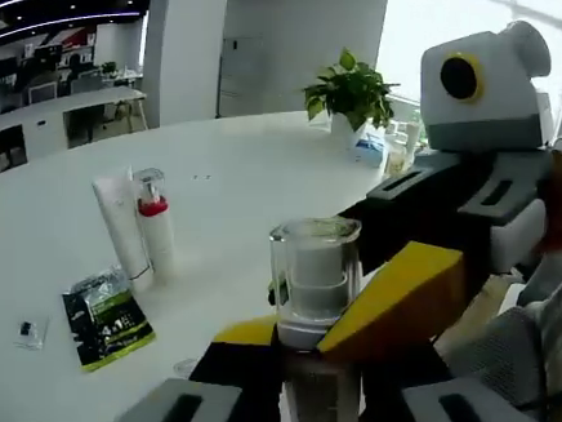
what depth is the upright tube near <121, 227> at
297 millimeters
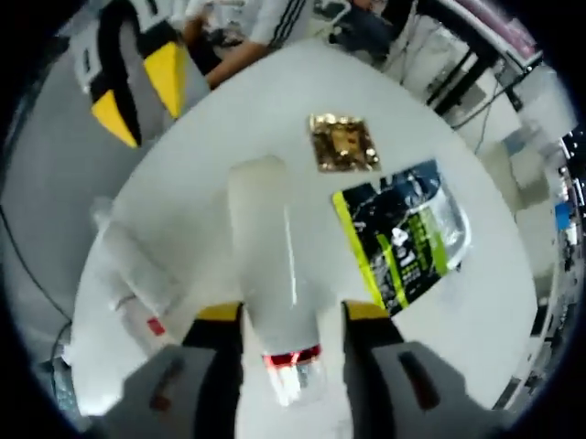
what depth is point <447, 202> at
162 millimeters
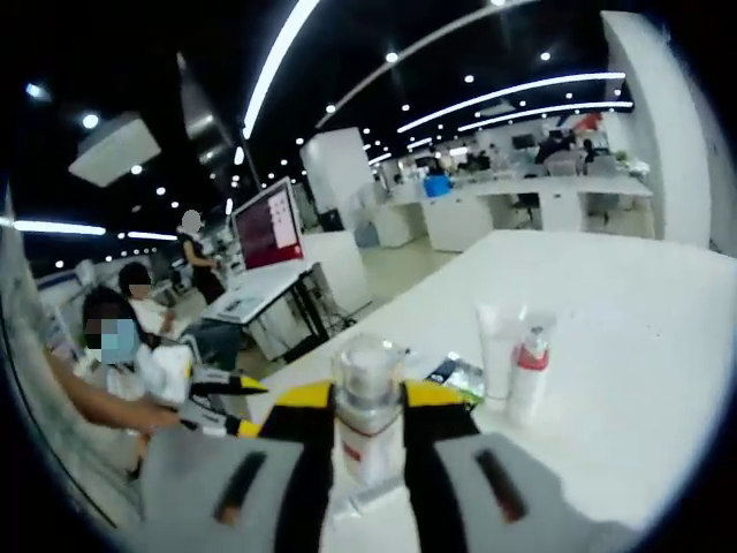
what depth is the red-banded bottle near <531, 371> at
196 millimeters
